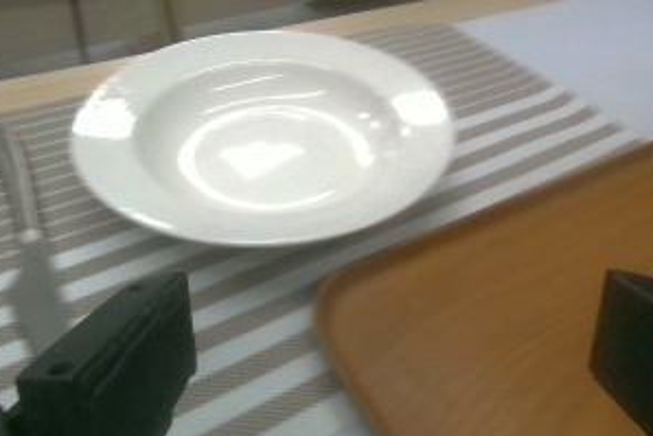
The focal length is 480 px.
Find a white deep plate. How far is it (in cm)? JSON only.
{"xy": [264, 139], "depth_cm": 30.0}
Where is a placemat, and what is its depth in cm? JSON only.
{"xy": [264, 404], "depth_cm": 19.5}
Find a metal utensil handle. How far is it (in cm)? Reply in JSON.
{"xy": [1, 141], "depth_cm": 29.2}
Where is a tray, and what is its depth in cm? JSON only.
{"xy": [454, 318], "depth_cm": 22.3}
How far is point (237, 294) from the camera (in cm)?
23.0
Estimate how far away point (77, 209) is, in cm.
26.1
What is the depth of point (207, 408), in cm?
19.2
